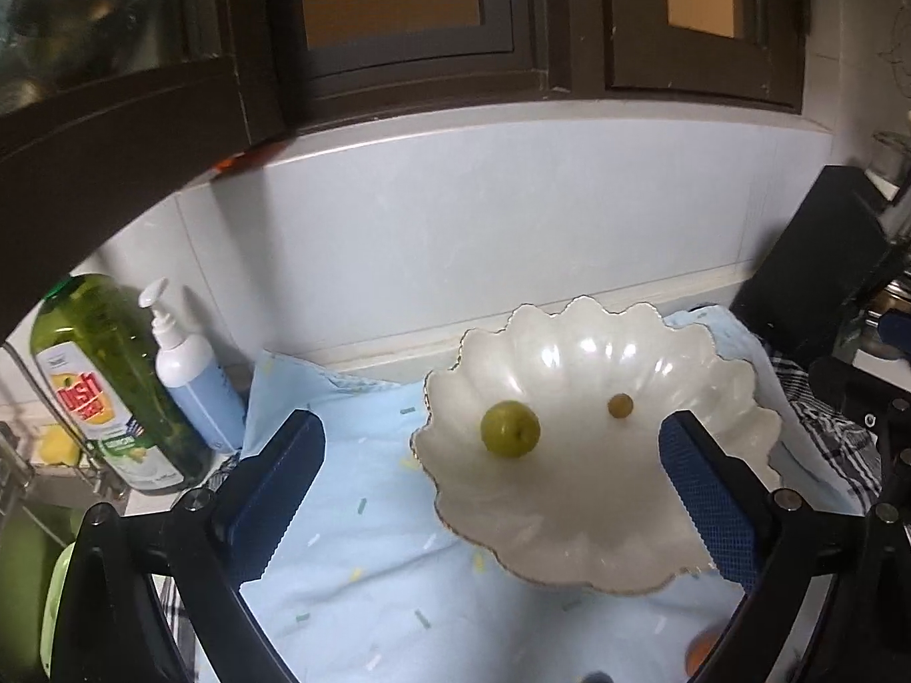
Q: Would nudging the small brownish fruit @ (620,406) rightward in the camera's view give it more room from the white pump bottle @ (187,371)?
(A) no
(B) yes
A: B
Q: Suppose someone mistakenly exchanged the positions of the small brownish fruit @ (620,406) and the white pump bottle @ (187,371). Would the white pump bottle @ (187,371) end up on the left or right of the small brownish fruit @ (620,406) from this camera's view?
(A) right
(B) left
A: A
